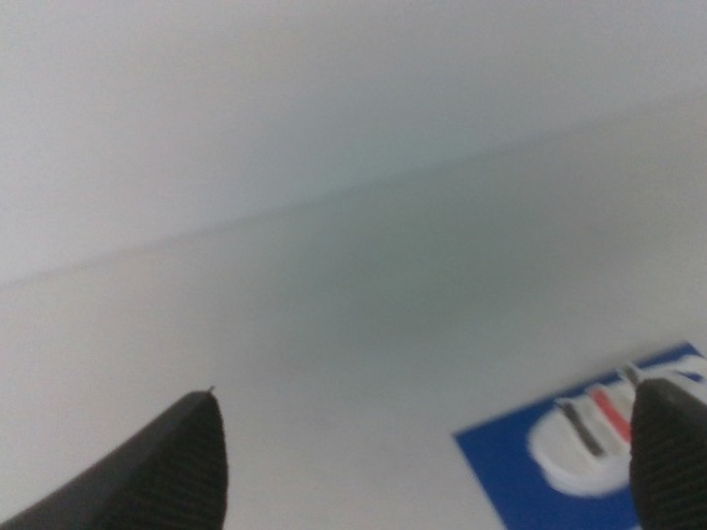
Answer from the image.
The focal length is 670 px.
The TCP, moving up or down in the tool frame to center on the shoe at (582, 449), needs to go 192 millimeters down.
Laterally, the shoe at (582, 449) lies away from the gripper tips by 107 millimeters right.
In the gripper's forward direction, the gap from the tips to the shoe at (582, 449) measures 245 millimeters.
